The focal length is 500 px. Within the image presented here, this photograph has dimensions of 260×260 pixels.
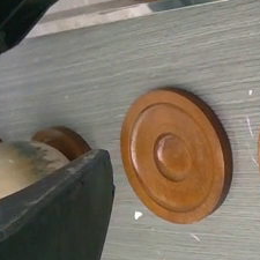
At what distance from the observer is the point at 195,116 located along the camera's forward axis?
375 mm

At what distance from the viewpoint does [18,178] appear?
44.1 cm

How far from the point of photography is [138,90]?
0.430 metres

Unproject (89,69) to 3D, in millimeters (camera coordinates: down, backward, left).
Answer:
(-54, -469, 33)

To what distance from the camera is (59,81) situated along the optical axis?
504mm

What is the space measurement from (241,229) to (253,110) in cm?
9.5

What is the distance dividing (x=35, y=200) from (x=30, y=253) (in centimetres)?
1.2

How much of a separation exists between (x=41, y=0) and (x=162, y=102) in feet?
0.376

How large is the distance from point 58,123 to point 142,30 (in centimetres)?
15.2

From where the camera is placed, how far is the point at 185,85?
39.0cm

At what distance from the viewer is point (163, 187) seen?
41.8 centimetres

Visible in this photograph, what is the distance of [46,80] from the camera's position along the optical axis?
1.700 feet

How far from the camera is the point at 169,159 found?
411 mm

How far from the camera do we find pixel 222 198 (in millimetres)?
379

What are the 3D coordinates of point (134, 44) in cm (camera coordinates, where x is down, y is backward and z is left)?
(-7.1, -42.2, -0.5)

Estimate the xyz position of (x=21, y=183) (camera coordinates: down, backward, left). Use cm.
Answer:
(4.2, -44.1, 8.4)
